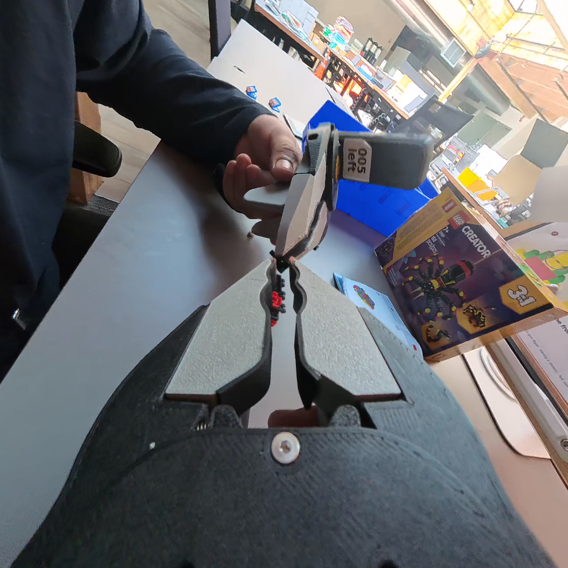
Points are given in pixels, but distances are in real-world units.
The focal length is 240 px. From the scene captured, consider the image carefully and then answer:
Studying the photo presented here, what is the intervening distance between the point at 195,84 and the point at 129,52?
0.220 ft

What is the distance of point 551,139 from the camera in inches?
56.68

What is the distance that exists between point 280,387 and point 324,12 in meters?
6.933

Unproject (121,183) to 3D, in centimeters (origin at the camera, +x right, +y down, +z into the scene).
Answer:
(-80.6, -49.9, 118.1)

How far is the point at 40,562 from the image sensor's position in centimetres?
3.9

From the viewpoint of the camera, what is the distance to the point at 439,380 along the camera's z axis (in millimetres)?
68

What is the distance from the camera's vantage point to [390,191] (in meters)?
0.412

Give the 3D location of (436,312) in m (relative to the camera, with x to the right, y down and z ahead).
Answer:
(0.199, 0.037, 0.311)

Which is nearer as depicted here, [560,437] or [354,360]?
[354,360]

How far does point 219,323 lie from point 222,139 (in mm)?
265

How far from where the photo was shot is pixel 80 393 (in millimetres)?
134

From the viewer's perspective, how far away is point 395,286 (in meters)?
0.374

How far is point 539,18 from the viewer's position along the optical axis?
4202mm

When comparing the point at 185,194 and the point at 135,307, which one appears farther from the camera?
the point at 185,194

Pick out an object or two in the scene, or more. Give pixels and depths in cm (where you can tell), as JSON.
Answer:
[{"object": "black-and-red lego chain", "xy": [276, 299]}, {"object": "set box", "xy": [461, 289], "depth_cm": 29.2}]

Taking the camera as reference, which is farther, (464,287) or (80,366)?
(464,287)

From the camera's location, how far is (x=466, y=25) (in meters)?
4.780

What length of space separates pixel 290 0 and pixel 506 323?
158.95 inches
